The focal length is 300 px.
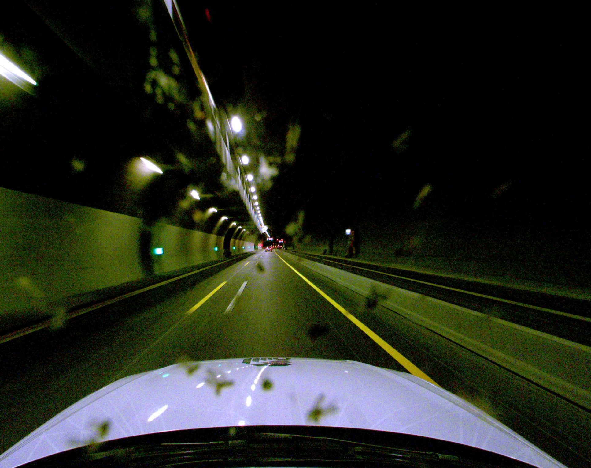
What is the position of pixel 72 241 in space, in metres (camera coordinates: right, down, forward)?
(-7.48, 0.22, 9.17)

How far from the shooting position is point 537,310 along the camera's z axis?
720 cm

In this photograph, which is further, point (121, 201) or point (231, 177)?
point (231, 177)

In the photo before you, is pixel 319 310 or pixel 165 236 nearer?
pixel 319 310

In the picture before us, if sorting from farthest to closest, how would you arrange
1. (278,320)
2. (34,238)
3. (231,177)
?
1. (231,177)
2. (34,238)
3. (278,320)

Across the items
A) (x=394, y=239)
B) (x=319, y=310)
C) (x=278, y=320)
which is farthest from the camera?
(x=394, y=239)

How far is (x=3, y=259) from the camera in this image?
6545 mm

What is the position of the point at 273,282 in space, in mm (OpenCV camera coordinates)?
(-957, 2008, 12390)

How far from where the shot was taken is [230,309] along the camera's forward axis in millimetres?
7029

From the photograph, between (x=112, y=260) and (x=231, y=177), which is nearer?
(x=112, y=260)

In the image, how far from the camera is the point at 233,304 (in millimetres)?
7507

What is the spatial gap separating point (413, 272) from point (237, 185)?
11204mm

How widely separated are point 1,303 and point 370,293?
9.23 metres

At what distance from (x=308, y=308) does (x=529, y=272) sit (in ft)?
33.1

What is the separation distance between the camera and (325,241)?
2126 inches

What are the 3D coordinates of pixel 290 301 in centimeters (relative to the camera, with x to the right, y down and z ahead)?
(-17, 183, 805)

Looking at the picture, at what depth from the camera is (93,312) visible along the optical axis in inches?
259

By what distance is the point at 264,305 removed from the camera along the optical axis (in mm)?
7538

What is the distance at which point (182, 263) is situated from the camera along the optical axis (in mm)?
21417

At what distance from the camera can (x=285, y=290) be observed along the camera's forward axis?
405 inches

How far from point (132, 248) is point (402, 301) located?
1238 cm

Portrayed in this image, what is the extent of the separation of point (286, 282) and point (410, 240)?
1330 cm

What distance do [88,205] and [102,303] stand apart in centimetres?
411
